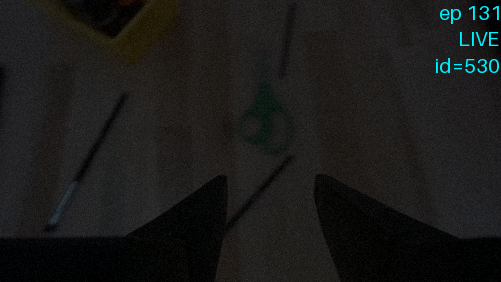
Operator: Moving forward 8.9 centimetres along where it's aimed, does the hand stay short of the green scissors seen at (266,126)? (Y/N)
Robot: Y.
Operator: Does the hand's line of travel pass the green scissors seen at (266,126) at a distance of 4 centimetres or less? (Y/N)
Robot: Y.
